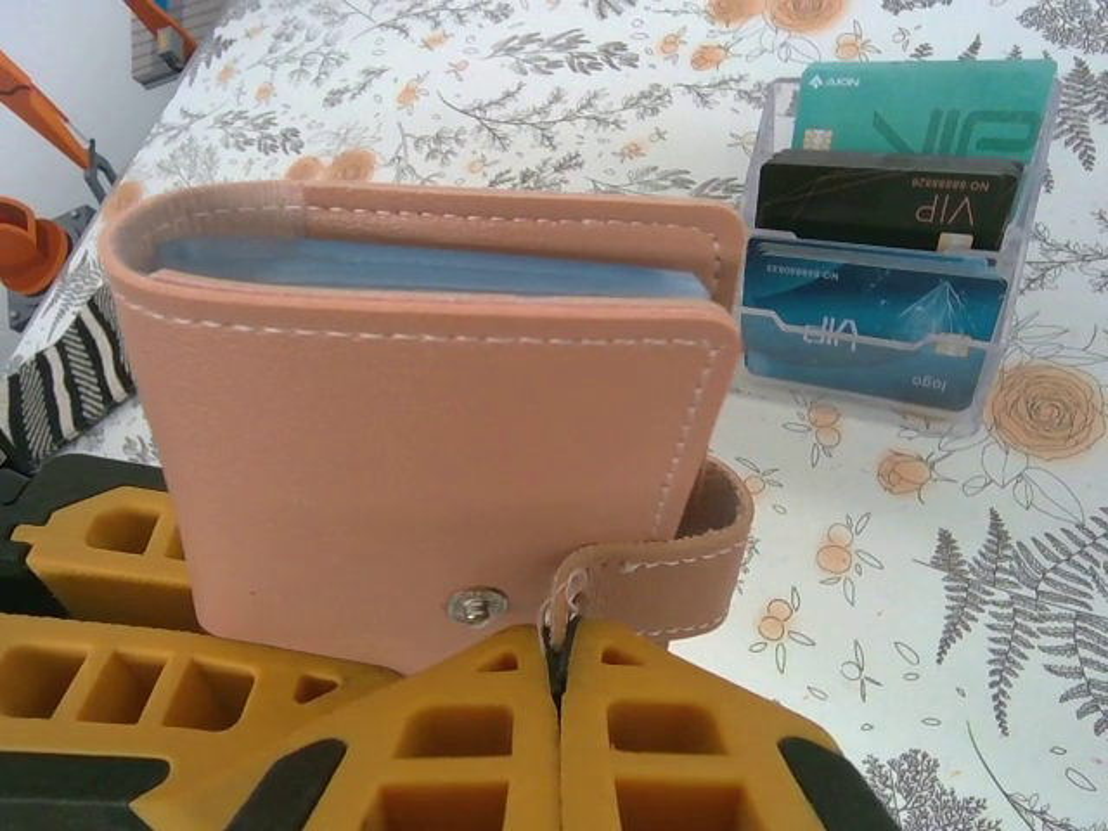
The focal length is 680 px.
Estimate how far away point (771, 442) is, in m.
0.295
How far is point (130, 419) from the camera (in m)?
0.438
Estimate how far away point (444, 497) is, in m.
0.083
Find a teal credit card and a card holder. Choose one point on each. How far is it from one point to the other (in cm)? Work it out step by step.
Teal credit card: pixel (937, 108), depth ≈ 25.5 cm
Card holder: pixel (409, 475), depth ≈ 8.1 cm
Gap in the image plane ≈ 20.3 cm
Depth gap = 25.5 - 8.1 = 17.4 cm
Distance = √(gap in the image plane² + depth gap²) = √(20.3² + 17.4²) = 26.7 cm
